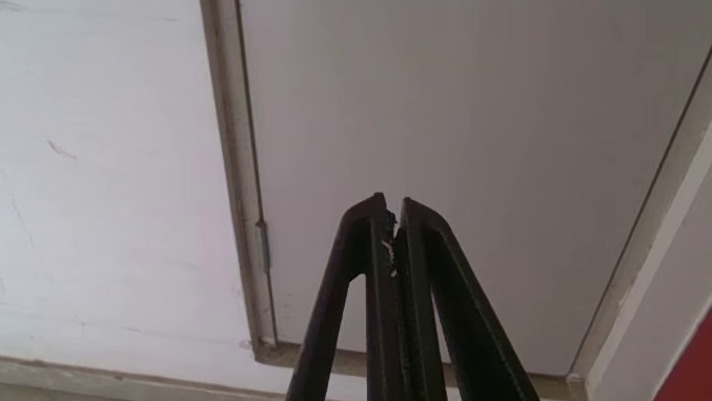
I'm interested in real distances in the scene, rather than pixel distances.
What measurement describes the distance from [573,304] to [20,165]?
78.9cm

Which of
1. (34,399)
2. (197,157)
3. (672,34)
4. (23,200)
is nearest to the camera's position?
(672,34)

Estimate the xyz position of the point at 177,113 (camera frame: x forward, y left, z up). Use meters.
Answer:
(0.814, 0.212, 0.102)

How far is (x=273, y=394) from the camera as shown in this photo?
119.0 cm

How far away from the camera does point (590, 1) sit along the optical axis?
2.269ft

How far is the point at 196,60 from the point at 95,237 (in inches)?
14.26

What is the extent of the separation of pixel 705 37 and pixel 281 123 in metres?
0.46

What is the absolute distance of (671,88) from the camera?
2.434 ft

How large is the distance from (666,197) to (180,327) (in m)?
0.74

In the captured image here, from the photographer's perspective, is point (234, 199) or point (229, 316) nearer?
point (234, 199)

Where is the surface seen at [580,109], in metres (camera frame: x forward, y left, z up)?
(0.772, -0.246, 0.098)

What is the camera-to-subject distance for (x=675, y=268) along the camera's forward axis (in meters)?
0.87

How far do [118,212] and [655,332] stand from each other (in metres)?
0.76

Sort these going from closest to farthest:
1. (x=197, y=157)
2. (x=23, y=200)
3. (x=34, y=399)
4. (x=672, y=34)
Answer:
(x=672, y=34) < (x=197, y=157) < (x=23, y=200) < (x=34, y=399)

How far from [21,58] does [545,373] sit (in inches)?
34.58

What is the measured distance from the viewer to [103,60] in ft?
2.55

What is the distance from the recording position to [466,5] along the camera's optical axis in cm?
71.1

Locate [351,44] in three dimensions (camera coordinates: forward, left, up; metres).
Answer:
(0.755, 0.005, 0.166)

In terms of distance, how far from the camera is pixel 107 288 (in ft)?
3.46

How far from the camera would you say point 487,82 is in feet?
2.51

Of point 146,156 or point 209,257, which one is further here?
point 209,257

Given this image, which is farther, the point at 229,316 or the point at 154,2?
the point at 229,316

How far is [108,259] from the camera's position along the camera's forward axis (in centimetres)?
100.8
